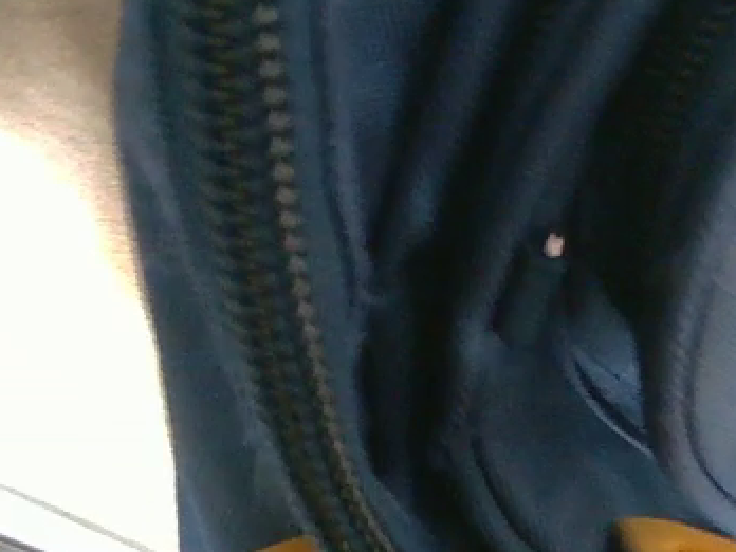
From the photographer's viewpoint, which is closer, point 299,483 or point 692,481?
point 299,483

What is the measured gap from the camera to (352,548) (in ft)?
0.249

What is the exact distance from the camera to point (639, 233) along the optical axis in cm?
10.4

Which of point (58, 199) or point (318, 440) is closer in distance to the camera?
point (318, 440)

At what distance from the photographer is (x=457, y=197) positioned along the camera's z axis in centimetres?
9.7

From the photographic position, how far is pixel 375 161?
93mm

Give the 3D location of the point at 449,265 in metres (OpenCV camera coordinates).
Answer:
(0.010, -0.001, 0.099)

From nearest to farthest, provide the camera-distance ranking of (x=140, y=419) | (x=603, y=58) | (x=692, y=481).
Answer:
(x=603, y=58)
(x=692, y=481)
(x=140, y=419)

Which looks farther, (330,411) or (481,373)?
(481,373)

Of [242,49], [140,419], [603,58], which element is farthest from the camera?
[140,419]

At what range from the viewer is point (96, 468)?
163 millimetres

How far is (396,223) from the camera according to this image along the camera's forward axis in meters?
0.096

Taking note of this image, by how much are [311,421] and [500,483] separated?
0.148ft

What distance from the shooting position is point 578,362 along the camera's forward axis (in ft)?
0.371

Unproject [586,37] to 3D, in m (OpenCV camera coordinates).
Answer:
(0.024, -0.026, 0.088)

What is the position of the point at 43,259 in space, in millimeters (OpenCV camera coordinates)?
(-49, -3, 131)

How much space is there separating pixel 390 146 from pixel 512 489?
0.161 feet

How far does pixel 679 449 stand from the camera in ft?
0.399

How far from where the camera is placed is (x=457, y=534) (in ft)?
0.355

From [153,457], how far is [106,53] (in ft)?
0.275

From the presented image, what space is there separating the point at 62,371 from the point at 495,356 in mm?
78
